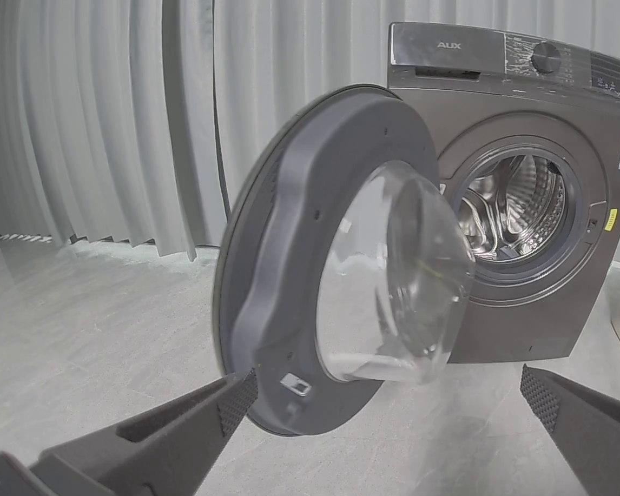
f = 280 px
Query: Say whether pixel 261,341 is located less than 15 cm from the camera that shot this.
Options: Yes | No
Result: No
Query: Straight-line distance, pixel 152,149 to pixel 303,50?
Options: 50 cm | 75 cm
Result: 75 cm
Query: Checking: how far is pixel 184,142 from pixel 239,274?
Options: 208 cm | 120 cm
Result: 120 cm
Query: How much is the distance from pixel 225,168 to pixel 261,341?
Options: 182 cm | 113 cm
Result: 113 cm
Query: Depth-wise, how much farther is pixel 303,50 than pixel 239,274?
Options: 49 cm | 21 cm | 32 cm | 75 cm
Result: 75 cm
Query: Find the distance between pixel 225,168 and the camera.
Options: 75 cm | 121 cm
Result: 121 cm
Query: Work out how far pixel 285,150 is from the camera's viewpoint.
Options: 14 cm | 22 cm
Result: 22 cm
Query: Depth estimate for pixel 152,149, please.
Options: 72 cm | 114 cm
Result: 114 cm
